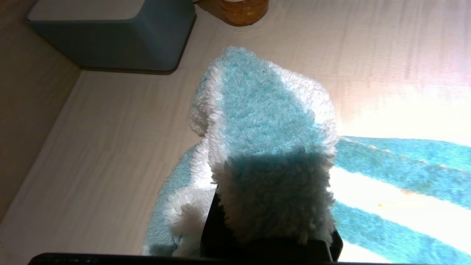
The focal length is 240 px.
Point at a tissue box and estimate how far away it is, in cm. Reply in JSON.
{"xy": [110, 33], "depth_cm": 25.7}
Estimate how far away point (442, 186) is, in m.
0.198
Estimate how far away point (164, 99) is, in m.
0.302
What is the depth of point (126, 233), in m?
0.246
